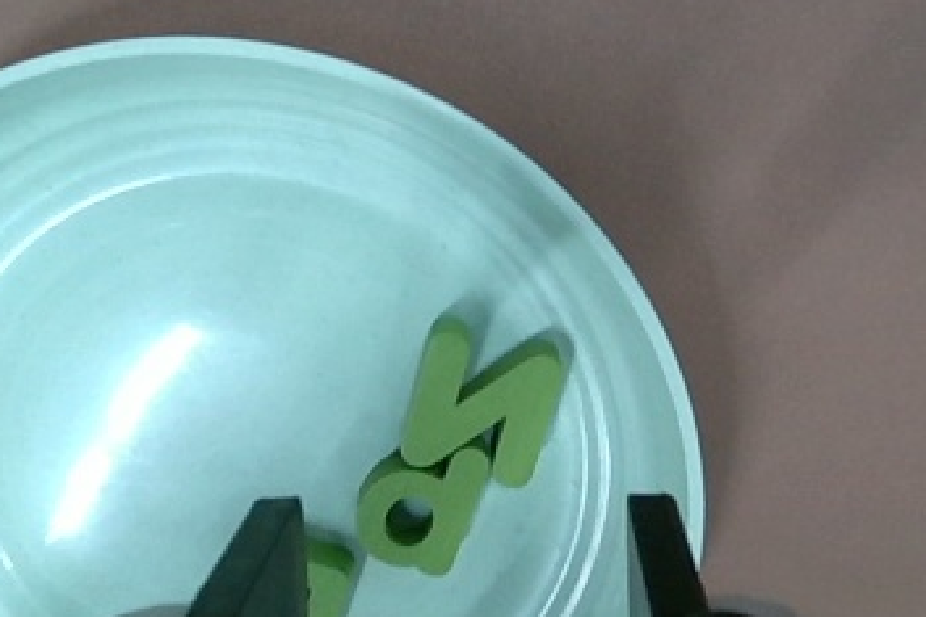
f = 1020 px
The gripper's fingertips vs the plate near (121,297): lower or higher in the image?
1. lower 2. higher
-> 1. lower
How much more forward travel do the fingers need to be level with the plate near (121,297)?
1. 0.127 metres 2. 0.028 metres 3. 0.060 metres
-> 3. 0.060 metres
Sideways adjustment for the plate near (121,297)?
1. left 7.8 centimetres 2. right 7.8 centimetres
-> 1. left 7.8 centimetres
